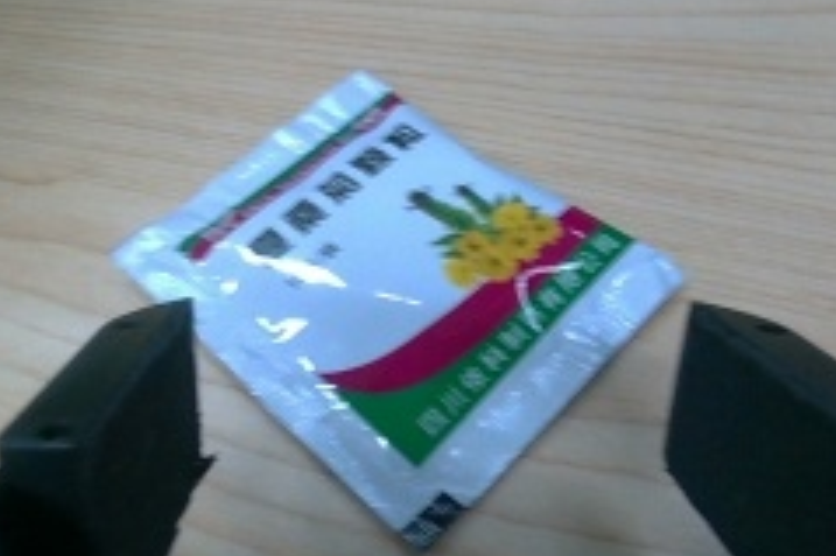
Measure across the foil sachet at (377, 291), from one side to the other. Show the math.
Actual size ~ 6.4 cm
Edges: (267, 406), (498, 167)
Size in pixels = sqrt((498 - 267)**2 + (406 - 167)**2) = 332 px
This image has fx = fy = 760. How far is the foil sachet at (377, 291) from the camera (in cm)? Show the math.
Distance from the camera = focal length * actual size / size in pixels = 760 * 6.4 / 332 = 14.7 cm
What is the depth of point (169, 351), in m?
0.09
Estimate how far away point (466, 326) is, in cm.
13.2
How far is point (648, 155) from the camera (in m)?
0.15
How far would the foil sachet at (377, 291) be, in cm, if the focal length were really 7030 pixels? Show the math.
Distance from the camera = focal length * actual size / size in pixels = 7030 * 6.4 / 332 = 135.5 cm
